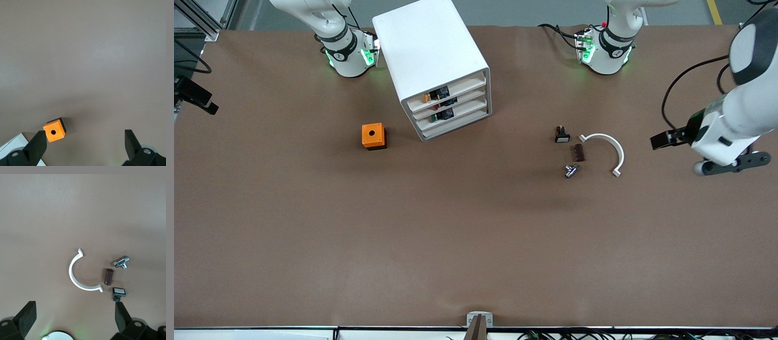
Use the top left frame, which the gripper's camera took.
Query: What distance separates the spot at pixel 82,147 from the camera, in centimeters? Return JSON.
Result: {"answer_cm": 66.5}
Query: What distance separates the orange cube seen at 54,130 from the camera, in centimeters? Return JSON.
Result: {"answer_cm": 60.2}
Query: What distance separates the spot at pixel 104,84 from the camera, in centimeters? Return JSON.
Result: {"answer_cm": 62.7}
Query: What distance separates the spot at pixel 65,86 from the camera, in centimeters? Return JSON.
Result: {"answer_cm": 64.2}
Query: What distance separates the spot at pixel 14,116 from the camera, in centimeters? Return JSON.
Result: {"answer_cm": 67.5}
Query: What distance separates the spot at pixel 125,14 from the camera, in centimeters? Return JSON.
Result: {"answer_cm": 58.8}
